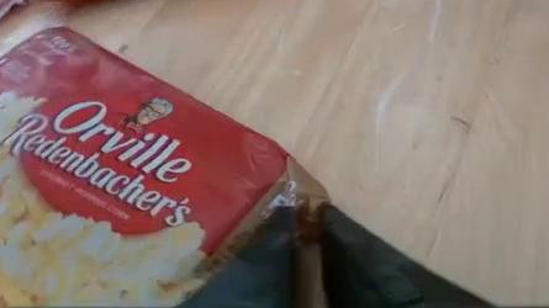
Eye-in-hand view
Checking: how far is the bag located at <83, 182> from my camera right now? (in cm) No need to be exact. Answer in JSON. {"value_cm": 12}
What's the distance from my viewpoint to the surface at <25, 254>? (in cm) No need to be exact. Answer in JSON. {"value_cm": 11}
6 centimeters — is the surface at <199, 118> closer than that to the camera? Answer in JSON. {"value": false}
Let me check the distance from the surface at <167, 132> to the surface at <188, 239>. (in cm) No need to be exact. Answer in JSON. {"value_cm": 4}
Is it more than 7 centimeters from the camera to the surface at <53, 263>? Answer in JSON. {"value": true}
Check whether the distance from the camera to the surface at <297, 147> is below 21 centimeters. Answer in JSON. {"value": true}
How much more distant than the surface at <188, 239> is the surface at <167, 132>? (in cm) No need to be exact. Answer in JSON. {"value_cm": 2}
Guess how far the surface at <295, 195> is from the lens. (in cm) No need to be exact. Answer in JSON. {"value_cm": 11}
